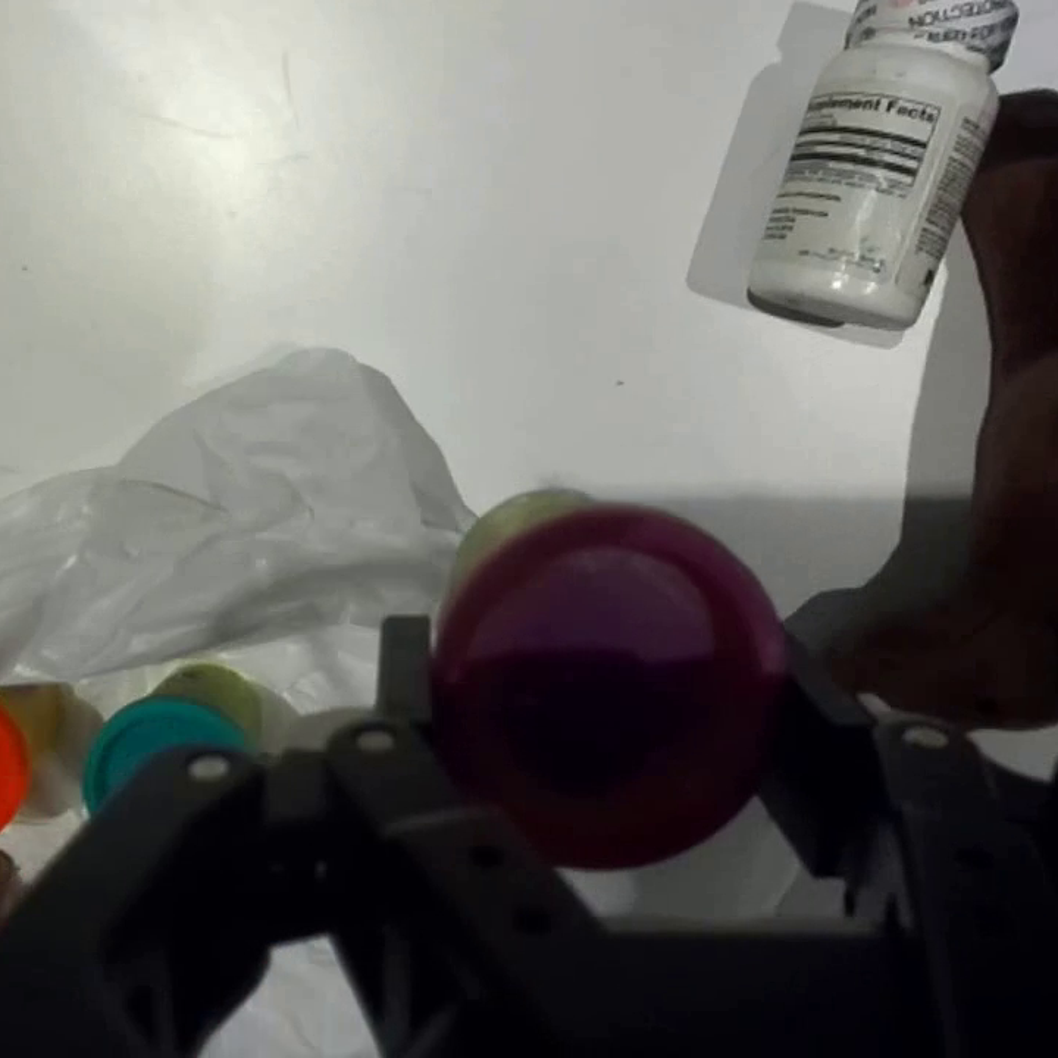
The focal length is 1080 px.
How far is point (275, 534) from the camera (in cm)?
28.2
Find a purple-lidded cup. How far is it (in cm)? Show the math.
Pixel: (604, 670)
Opposite edges: (436, 644), (772, 728)
Span in pixels = sqrt((772 - 436)^2 + (728 - 644)^2) = 346 px
Real span: about 4.8 cm
Depth = focal length * real span / span in pixels = 1080 * 4.8 / 346 = 15.0 cm
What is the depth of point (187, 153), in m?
0.324
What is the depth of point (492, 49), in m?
0.314
